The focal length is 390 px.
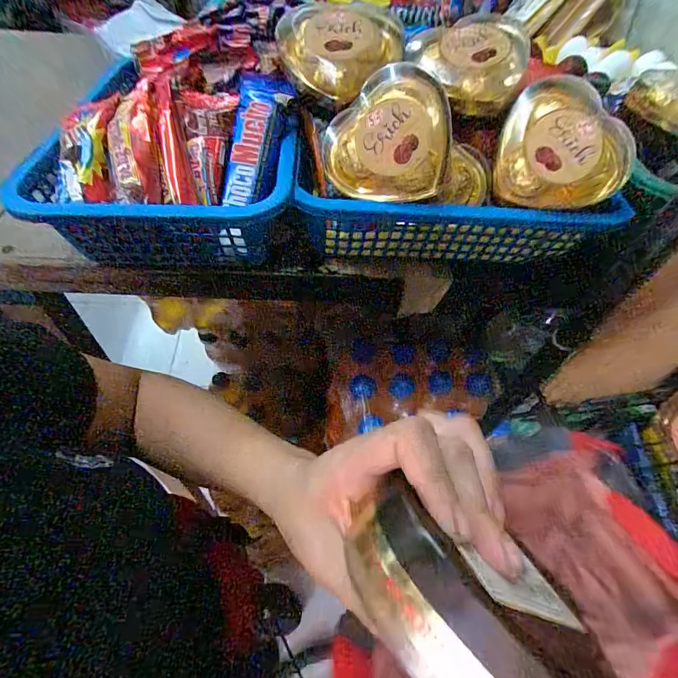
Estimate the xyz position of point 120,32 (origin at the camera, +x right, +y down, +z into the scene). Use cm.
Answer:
(-32.2, -45.4, 57.8)

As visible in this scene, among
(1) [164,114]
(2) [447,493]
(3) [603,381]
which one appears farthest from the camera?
(3) [603,381]

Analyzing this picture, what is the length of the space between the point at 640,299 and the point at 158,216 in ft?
1.28

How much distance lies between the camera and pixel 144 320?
568 mm

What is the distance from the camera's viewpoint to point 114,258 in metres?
0.31

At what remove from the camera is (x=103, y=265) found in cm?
31.8

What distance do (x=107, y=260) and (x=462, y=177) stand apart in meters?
0.29

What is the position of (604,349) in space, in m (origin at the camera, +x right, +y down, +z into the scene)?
(0.253, 0.010, 0.373)

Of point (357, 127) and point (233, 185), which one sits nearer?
point (357, 127)

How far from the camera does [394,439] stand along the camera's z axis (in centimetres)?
14.2

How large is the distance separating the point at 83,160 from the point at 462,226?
0.926 feet

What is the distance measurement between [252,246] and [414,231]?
12.7 cm

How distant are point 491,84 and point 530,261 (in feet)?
0.47

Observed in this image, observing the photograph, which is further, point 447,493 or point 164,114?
point 164,114

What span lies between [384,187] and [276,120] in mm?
103

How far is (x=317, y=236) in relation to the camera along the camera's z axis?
1.021 feet

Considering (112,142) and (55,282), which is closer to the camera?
(112,142)

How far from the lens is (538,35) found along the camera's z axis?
627 mm

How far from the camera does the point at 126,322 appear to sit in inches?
22.41

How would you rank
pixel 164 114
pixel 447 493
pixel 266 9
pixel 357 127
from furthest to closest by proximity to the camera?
pixel 266 9, pixel 164 114, pixel 357 127, pixel 447 493

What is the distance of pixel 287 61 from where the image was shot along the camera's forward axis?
0.31 m

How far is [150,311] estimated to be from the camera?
55.6cm

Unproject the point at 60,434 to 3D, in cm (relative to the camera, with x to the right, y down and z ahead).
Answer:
(-20.3, 6.9, 28.5)
